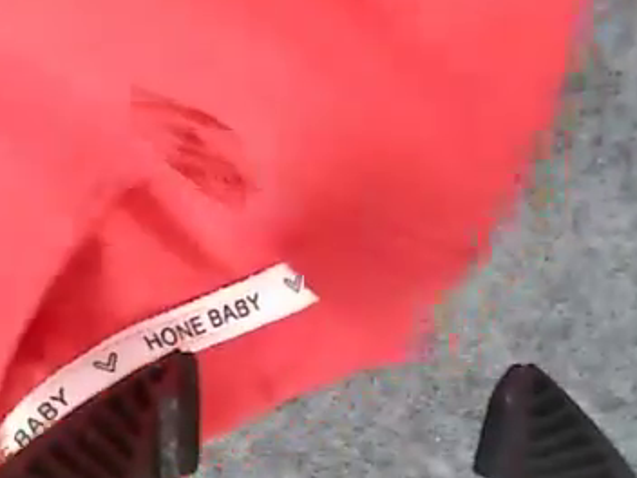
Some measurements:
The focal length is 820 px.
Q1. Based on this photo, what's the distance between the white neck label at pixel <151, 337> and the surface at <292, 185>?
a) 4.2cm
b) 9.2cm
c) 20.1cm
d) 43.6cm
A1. a

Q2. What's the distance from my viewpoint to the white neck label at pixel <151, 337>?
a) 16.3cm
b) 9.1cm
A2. a

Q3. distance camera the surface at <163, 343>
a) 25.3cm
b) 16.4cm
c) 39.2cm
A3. b

